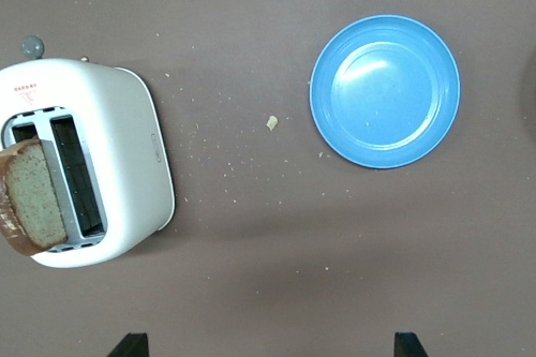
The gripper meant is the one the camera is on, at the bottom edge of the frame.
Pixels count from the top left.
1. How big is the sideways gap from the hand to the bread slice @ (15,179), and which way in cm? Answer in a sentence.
It comes to 25.3 centimeters to the left.
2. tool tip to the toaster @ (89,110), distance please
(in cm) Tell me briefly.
Around 35.7 centimeters, I'd say.
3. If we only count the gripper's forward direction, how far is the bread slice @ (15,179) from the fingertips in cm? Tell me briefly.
22.1 centimeters ahead.
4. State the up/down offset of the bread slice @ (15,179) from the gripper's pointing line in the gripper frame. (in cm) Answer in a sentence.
It's 4.8 centimeters up.
